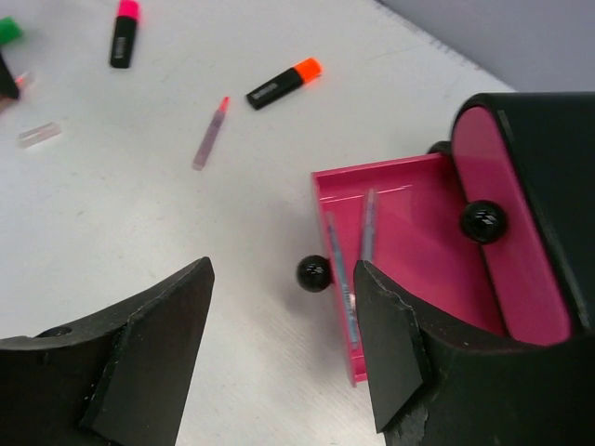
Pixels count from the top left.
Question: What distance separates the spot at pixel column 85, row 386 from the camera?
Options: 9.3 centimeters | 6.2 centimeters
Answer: 6.2 centimeters

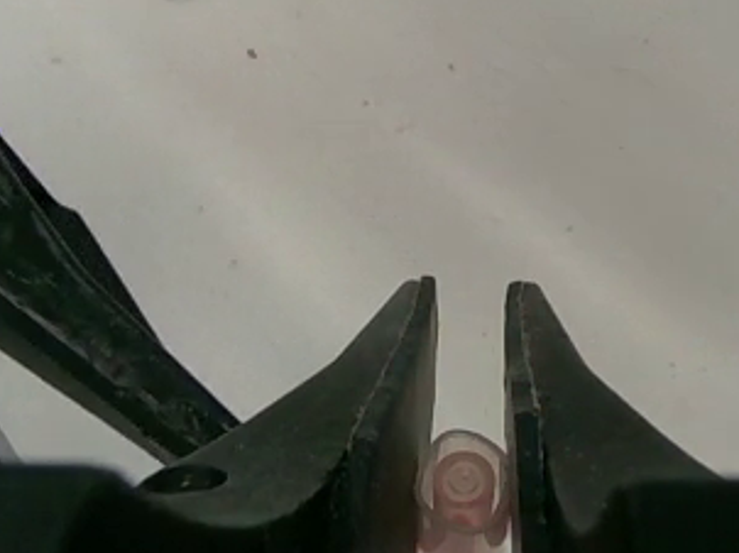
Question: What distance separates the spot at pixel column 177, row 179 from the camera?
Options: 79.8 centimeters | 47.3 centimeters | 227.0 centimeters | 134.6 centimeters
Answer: 47.3 centimeters

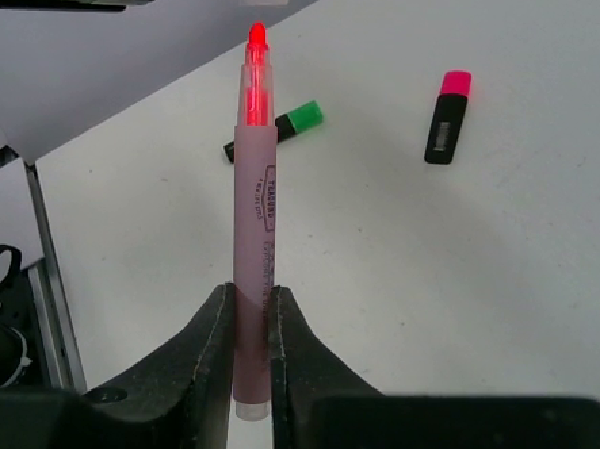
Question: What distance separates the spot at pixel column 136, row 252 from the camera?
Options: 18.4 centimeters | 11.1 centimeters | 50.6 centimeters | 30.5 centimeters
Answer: 50.6 centimeters

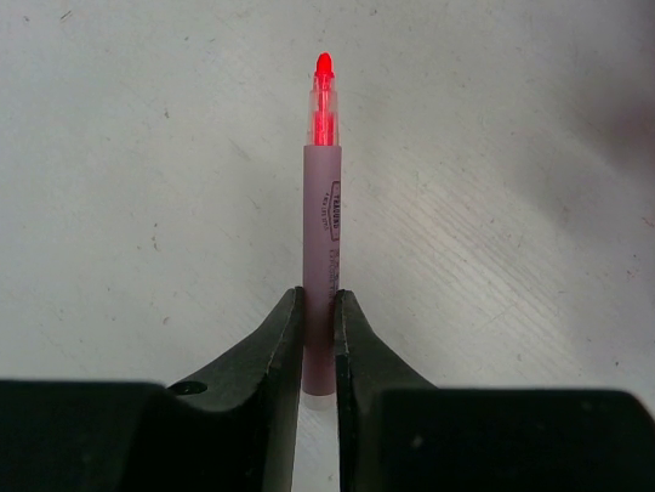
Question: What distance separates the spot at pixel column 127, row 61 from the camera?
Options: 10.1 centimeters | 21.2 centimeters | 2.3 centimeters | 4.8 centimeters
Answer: 21.2 centimeters

